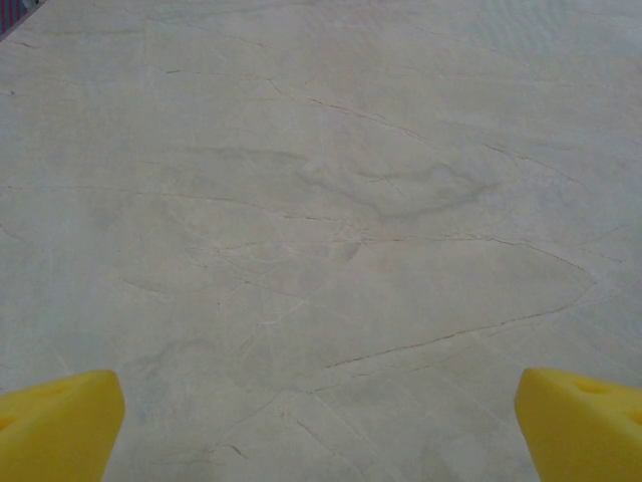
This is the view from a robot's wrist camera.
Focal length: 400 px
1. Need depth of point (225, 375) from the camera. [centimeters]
approx. 14.1 cm
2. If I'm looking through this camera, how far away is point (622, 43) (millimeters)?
approx. 275 mm
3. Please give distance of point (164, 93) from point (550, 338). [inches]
approx. 9.5 in
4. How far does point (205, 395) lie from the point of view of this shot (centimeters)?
approx. 13.7 cm
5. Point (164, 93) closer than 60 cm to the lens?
yes
